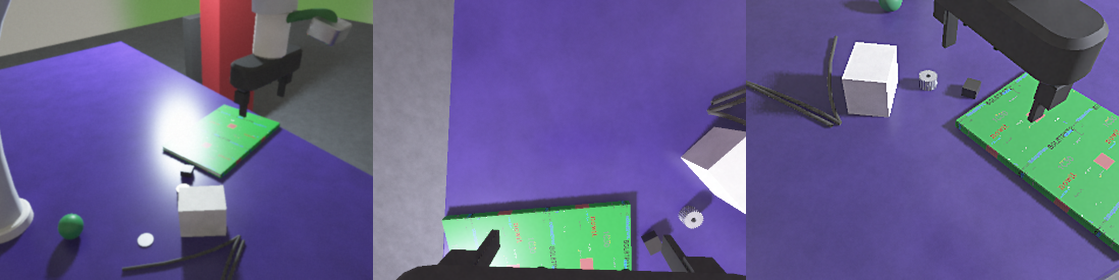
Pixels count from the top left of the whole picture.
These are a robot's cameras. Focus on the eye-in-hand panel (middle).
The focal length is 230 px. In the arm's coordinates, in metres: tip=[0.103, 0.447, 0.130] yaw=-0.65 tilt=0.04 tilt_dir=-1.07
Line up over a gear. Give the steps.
Gear: at (690, 217)
Where the gripper would land: (576, 174)
Gap right in the image ≈ 0.148 m
Gap up in the image ≈ -0.049 m
Image right, in the arm's axes = (cos(yaw), sin(yaw)) = (cos(-0.65), sin(-0.65)) = (0.796, -0.605)
Image up, in the arm's axes = (-sin(yaw), cos(yaw)) = (0.605, 0.796)
Move = gap right × image right + gap up × image up = 0.148 × (0.796, -0.605) + (-0.049) × (0.605, 0.796) = (0.088, -0.129) m
Target = tip + move = (0.103, 0.447) + (0.088, -0.129) = (0.191, 0.318) m
Distance to move = √(0.088² + (-0.129)²) = 0.156 m
Lined up already (within 0.02 m)? 0.156 ≥ 0.02, so no
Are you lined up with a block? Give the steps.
Block: at (652, 242)
Where the gripper would land: (576, 174)
Gap right in the image ≈ 0.104 m
Gap up in the image ≈ -0.088 m
Image right, in the arm's axes = (cos(yaw), sin(yaw)) = (cos(-0.65), sin(-0.65)) = (0.796, -0.605)
Image up, in the arm's axes = (-sin(yaw), cos(yaw)) = (0.605, 0.796)
Move = gap right × image right + gap up × image up = 0.104 × (0.796, -0.605) + (-0.088) × (0.605, 0.796) = (0.030, -0.133) m
Target = tip + move = (0.103, 0.447) + (0.030, -0.133) = (0.133, 0.314) m
Distance to move = √(0.030² + (-0.133)²) = 0.136 m
Lined up (within 0.02 m)? 0.136 ≥ 0.02, so no
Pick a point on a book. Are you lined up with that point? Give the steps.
Book: at (550, 235)
Where the gripper would land: (576, 174)
Gap right in the image ≈ -0.031 m
Gap up in the image ≈ -0.081 m
Image right, in the arm's axes = (cos(yaw), sin(yaw)) = (cos(-0.65), sin(-0.65)) = (0.796, -0.605)
Image up, in the arm's axes = (-sin(yaw), cos(yaw)) = (0.605, 0.796)
Move = gap right × image right + gap up × image up = -0.031 × (0.796, -0.605) + (-0.081) × (0.605, 0.796) = (-0.074, -0.046) m
Target = tip + move = (0.103, 0.447) + (-0.074, -0.046) = (0.029, 0.401) m
Distance to move = √((-0.074)² + (-0.046)²) = 0.087 m
Lined up (within 0.02 m)? 0.087 ≥ 0.02, so no
